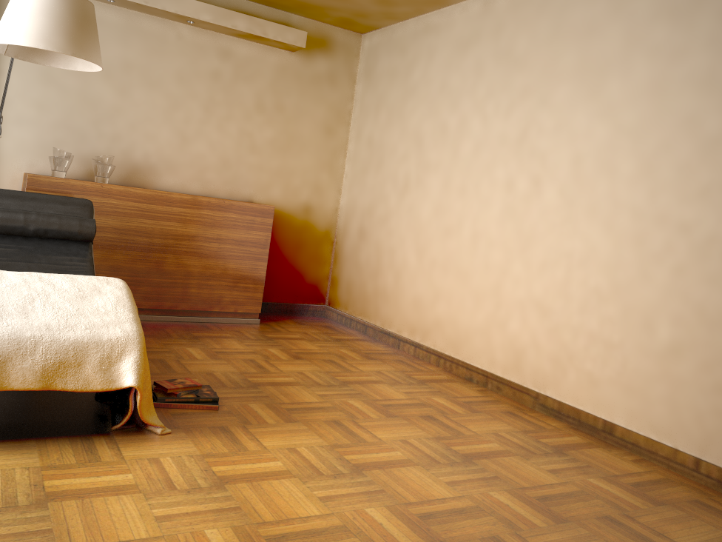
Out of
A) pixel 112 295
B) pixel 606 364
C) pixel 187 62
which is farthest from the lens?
pixel 187 62

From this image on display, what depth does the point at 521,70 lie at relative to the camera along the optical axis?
3846 millimetres

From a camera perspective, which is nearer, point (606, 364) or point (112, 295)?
point (112, 295)

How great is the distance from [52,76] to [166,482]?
132 inches

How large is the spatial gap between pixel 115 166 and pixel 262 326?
155 centimetres

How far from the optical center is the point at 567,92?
11.6 ft

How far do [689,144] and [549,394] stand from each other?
4.78 ft

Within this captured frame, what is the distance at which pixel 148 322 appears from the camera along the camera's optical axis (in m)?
4.50

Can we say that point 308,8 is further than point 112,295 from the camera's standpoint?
Yes

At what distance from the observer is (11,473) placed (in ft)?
6.76

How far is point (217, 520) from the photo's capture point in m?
1.96

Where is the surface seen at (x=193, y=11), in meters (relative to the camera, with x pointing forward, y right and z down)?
(4.56, -1.21, -1.87)

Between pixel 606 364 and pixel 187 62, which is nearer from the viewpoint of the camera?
pixel 606 364

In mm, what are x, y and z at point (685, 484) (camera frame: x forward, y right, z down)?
(2788, 1334, 872)

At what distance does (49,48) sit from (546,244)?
2621 millimetres

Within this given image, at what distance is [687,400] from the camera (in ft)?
9.48

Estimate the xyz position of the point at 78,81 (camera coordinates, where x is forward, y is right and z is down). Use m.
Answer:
(4.48, -1.98, -1.32)

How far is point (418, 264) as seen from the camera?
15.2 ft

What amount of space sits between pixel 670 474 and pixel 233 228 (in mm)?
3145

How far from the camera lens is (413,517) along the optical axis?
215cm

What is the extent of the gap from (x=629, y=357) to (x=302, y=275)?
3.03 metres

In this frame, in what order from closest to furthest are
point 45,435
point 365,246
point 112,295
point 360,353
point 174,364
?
point 45,435 → point 112,295 → point 174,364 → point 360,353 → point 365,246

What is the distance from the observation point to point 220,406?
295cm
